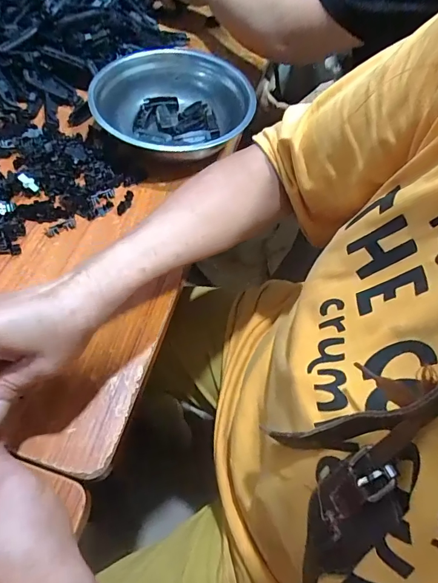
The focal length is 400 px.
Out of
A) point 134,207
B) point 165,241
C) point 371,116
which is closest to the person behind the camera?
point 371,116

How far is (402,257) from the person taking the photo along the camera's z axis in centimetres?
25.7

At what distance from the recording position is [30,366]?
0.27 meters

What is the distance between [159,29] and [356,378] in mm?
664

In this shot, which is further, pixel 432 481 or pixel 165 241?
pixel 165 241

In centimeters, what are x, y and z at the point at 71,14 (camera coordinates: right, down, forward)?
(-21.1, -39.7, 54.6)

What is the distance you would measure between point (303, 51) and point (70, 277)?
43.5 cm

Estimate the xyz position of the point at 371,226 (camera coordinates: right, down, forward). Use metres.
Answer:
(0.099, -0.044, 0.273)

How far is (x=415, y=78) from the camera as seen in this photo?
251 millimetres

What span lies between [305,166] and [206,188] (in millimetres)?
83

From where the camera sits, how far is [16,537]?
0.21m

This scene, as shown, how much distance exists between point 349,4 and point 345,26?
0.03m

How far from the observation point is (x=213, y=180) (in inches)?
13.74

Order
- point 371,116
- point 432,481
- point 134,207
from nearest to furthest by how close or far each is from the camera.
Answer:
point 432,481 → point 371,116 → point 134,207

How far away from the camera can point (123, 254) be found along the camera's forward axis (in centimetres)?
30.5

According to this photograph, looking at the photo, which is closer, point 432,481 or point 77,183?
point 432,481

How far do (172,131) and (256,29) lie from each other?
0.611 ft

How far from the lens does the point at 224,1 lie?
59.6 cm

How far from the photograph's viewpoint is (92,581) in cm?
22.3

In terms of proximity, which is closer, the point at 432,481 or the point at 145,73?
the point at 432,481

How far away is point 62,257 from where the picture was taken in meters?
0.42

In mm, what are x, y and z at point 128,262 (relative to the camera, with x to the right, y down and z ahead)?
(-71, -23, 304)

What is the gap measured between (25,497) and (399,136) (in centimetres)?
31.7
